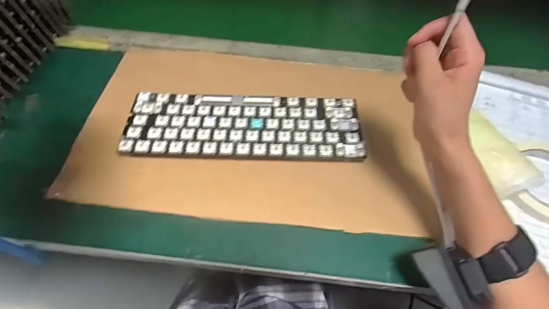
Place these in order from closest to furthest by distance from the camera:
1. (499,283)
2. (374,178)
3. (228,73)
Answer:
(499,283)
(374,178)
(228,73)

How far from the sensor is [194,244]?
12.34 inches

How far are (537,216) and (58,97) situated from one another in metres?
0.587

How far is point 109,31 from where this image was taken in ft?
1.627

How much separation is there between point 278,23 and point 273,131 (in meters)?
0.705

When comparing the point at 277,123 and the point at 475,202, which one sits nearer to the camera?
the point at 475,202

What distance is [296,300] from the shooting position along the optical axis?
0.401m

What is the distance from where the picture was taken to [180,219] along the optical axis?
31.8 cm

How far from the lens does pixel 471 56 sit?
0.797 ft

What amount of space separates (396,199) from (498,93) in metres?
0.246

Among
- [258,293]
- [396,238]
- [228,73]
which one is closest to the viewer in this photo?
[396,238]

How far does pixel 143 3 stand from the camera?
82.5cm

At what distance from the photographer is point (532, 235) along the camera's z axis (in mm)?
319

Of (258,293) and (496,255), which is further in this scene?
(258,293)

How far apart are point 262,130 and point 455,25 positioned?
0.214m

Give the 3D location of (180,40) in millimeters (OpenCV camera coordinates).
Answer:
(-151, -182, 490)

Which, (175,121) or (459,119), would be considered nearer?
(459,119)

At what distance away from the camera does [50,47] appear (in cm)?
41.8

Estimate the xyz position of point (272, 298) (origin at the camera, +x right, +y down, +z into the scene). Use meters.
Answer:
(-0.002, 0.192, 0.407)

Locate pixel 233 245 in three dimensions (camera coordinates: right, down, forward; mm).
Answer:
(-43, 93, 315)

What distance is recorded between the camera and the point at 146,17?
2.757 feet

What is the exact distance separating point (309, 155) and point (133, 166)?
196 millimetres

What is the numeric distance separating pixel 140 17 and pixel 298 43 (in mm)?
486
